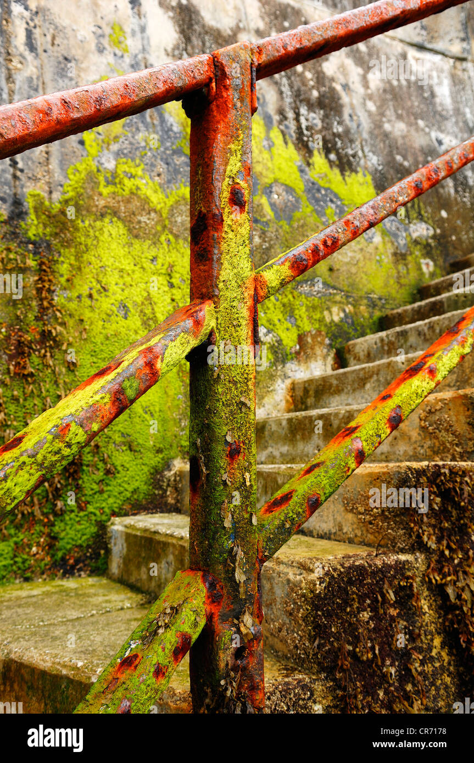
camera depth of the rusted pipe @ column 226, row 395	870 mm
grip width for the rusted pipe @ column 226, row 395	87 mm
